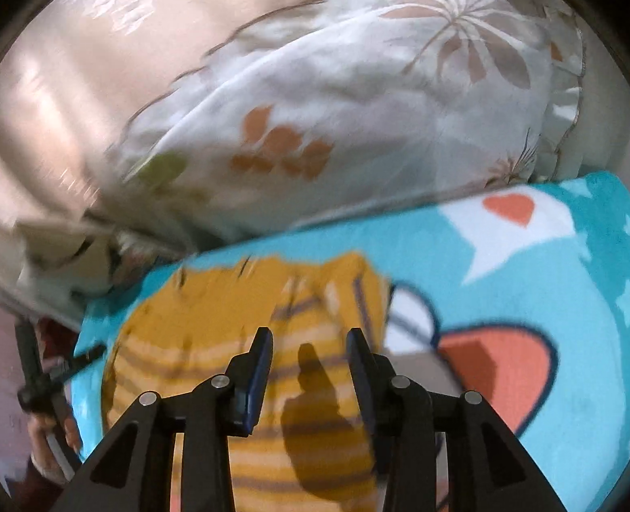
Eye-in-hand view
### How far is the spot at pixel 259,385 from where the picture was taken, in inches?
3.2 inches.

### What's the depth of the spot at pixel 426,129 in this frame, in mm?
155 millimeters.

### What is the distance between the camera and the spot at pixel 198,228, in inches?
14.4 inches.

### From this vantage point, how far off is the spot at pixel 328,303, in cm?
18.8 centimeters.

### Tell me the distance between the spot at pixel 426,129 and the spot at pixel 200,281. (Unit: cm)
27.4 centimeters.

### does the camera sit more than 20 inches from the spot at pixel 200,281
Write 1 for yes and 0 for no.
0

